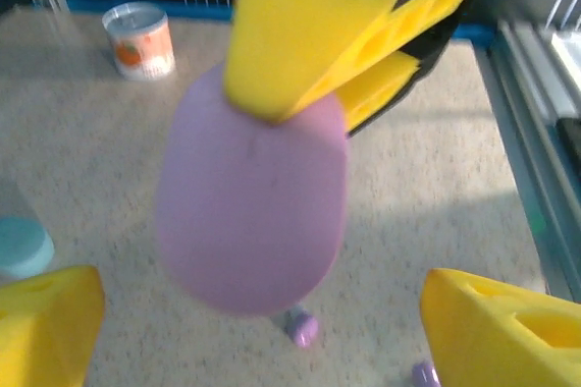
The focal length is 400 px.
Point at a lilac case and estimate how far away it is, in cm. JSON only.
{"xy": [250, 197], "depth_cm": 8.1}
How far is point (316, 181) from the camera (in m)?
0.082
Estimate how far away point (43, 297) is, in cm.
7.3
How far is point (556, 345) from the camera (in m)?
0.064
